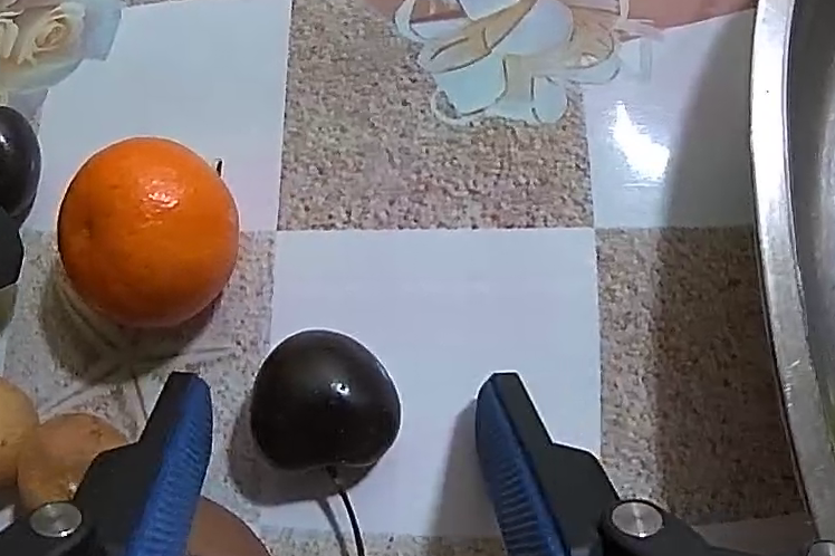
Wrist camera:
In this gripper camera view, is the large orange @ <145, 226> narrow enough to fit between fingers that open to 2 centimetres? No
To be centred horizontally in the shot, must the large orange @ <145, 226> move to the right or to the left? Right
